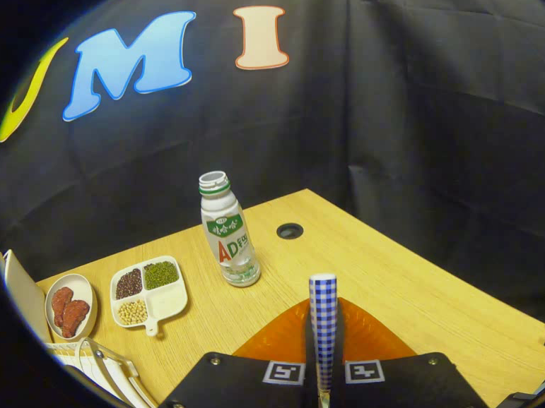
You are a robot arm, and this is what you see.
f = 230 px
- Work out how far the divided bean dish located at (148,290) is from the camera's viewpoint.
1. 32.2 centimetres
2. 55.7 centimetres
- 1
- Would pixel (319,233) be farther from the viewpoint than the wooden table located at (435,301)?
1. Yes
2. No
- 1
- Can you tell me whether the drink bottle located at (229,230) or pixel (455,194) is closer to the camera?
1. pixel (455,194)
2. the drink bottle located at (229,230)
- 2
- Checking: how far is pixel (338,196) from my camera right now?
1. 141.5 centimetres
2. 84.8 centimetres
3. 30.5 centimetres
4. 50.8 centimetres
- 2
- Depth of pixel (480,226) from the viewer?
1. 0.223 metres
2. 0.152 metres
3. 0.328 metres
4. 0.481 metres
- 4
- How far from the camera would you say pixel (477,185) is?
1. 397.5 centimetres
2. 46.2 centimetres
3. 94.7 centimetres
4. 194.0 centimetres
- 2
